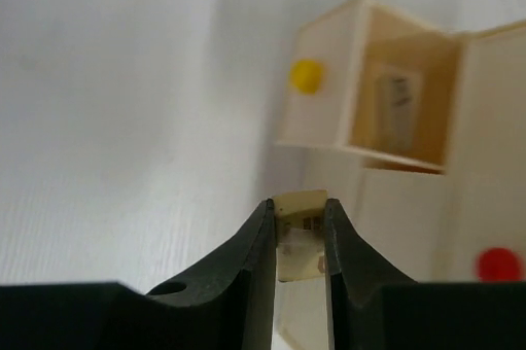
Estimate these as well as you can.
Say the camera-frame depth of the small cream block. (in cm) Around 13.9 cm.
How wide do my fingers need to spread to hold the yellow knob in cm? Around 1.8 cm.
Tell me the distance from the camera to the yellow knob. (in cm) Around 21.0 cm.
